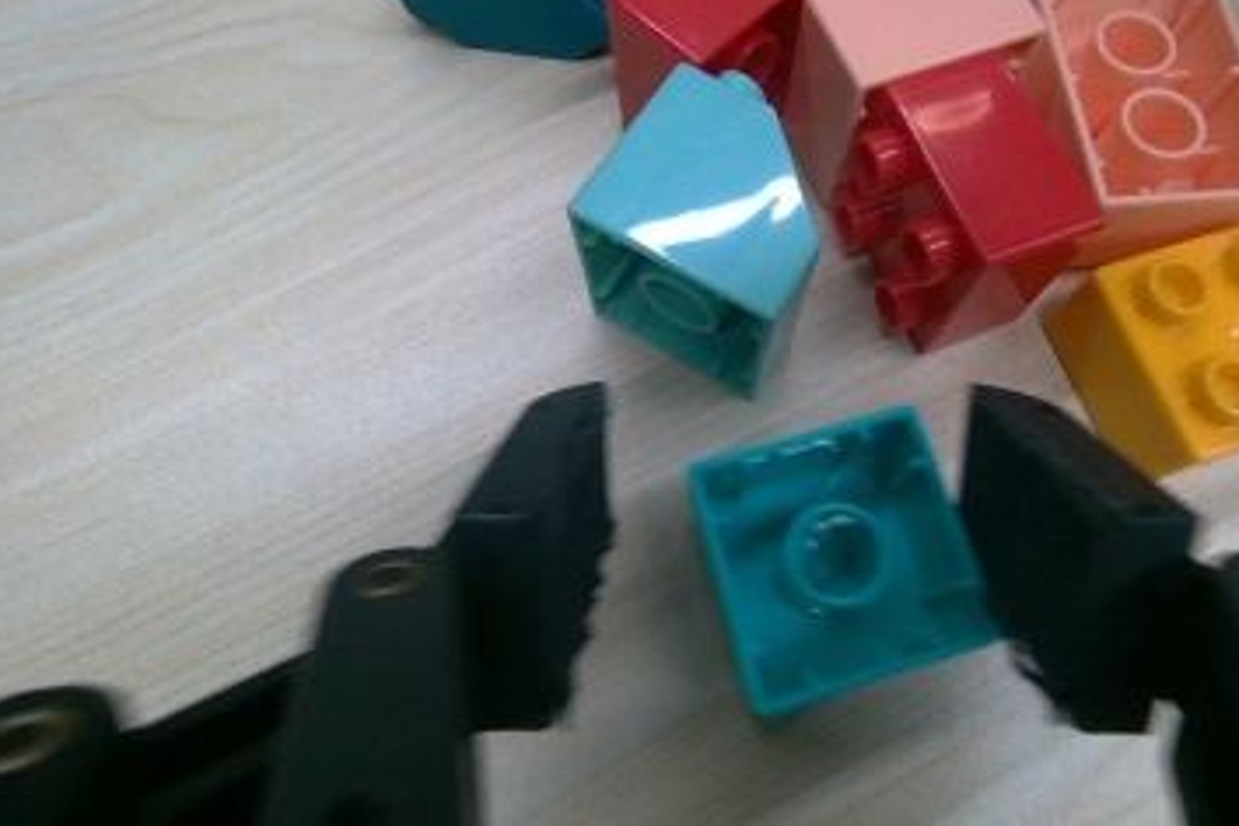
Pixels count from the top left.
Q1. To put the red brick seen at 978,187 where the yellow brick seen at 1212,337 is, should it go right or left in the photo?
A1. right

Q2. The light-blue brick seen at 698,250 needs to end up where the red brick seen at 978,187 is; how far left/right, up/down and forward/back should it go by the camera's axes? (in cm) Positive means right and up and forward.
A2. 3.8, 1.0, 0.5

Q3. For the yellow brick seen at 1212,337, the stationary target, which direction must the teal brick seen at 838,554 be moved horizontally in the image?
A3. right

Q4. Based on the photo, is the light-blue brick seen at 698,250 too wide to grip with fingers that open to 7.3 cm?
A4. no

